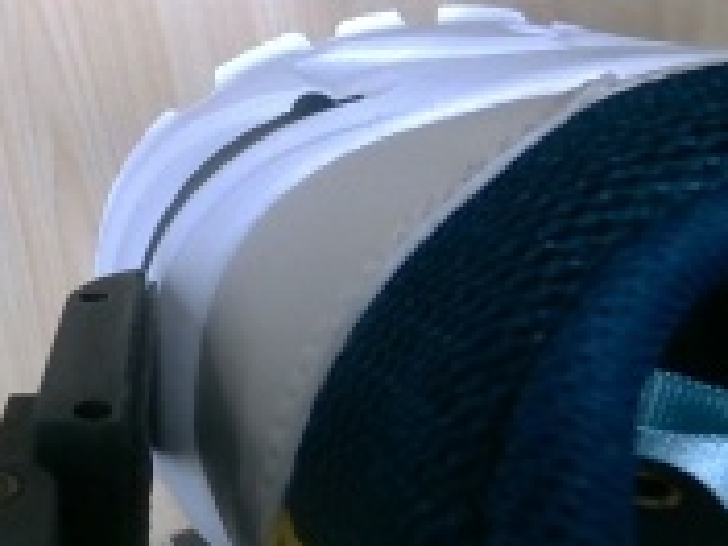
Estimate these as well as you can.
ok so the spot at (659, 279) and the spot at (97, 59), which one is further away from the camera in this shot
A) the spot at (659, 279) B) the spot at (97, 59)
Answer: B
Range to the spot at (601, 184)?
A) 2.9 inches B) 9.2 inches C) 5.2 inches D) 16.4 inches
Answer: A
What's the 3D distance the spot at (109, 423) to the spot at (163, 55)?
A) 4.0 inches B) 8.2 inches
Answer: B
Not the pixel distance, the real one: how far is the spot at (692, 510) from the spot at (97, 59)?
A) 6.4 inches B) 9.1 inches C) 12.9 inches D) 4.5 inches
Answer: B
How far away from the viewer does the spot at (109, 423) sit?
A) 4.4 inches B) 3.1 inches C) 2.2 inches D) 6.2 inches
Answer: B
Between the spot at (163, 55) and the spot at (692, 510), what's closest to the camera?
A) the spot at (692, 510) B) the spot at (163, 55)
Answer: A
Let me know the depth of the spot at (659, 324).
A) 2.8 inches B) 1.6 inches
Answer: A
